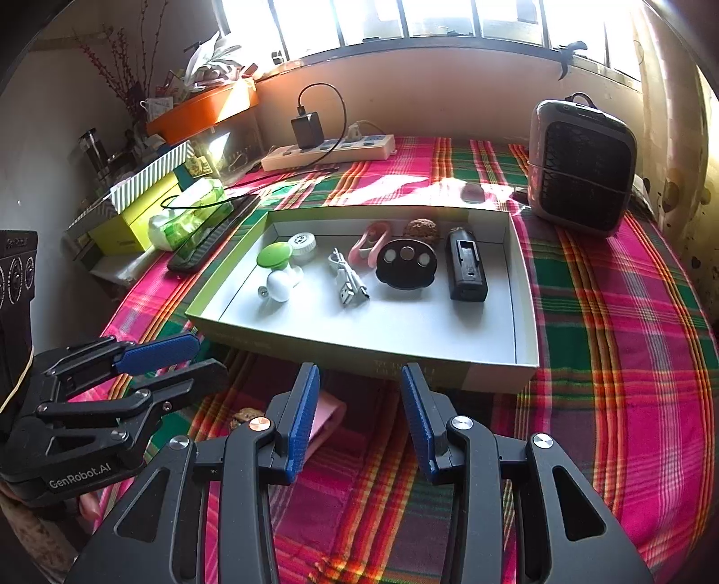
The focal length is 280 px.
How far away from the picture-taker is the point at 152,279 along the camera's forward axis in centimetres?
31.8

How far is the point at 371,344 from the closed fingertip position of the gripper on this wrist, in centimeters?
5.8

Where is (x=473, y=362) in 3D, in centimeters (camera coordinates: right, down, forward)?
(5.6, 2.9, 12.3)

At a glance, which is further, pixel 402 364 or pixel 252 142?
pixel 252 142

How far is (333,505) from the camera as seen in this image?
0.398ft

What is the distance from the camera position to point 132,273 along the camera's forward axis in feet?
1.161

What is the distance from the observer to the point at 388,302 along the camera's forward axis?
0.207 metres

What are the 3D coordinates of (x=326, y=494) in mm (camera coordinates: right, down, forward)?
(-17, 107, 126)

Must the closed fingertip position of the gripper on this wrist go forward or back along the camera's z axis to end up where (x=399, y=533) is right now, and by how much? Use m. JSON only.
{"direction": "back", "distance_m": 0.024}

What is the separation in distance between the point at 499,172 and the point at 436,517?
1.341ft

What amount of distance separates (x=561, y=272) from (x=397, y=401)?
0.181 m

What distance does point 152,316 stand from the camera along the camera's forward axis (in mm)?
261

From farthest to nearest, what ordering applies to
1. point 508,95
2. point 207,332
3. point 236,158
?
point 236,158, point 508,95, point 207,332

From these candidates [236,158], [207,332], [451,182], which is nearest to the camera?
[207,332]

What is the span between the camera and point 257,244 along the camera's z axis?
0.266 metres

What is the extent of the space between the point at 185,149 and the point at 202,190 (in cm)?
15.4

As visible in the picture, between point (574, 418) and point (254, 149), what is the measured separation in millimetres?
750

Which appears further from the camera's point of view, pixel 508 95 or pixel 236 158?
pixel 236 158

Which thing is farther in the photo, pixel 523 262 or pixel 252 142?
pixel 252 142

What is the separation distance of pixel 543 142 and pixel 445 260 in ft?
0.512

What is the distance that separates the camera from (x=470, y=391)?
0.151m

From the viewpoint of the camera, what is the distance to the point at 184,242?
0.352 meters

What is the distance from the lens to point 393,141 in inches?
16.85

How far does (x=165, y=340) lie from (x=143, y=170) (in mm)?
393

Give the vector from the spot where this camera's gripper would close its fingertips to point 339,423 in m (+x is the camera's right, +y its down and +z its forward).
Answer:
(-0.011, 0.036, 0.025)

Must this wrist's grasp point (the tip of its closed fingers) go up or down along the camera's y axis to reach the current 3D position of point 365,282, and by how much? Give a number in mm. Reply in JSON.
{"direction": "up", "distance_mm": 52}

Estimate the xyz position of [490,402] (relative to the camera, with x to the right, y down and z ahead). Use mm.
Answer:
(80, 60, 143)
